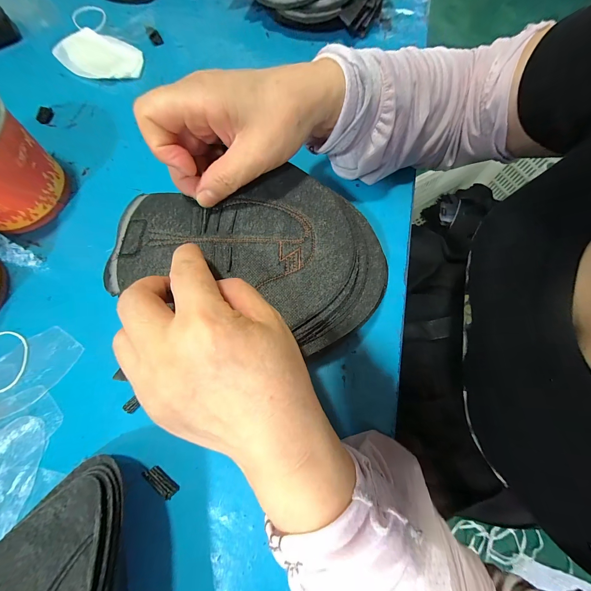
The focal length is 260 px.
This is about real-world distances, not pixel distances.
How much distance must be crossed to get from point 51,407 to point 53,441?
0.028 m

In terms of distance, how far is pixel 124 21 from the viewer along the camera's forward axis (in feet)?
1.216

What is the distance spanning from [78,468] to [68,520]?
33 mm

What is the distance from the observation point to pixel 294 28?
357 millimetres

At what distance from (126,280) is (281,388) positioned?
141 millimetres

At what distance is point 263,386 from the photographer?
122mm

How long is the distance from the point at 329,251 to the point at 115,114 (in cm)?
34.3

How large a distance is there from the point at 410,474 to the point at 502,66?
326mm

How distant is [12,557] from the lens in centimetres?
17.9

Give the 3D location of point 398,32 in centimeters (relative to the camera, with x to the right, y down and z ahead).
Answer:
(14.8, -37.6, 36.8)

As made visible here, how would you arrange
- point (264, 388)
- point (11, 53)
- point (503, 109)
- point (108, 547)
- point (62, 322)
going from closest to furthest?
point (264, 388)
point (108, 547)
point (503, 109)
point (62, 322)
point (11, 53)

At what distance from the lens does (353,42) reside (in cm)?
36.7

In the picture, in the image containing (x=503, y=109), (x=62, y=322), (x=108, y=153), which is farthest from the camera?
(x=108, y=153)

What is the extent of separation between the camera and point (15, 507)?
0.646 ft

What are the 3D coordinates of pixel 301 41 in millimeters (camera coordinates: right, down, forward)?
(8, -363, 366)

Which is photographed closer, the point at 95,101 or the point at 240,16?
the point at 95,101

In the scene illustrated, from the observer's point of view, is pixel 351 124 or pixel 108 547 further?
pixel 351 124

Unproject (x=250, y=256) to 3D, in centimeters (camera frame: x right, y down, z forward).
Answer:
(-3.4, -2.9, 19.1)

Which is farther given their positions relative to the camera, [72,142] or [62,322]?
[72,142]

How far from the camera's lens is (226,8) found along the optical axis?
38.5 cm

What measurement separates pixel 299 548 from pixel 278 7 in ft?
1.784

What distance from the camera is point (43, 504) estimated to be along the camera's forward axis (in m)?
0.192

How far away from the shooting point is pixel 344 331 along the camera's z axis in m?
0.199
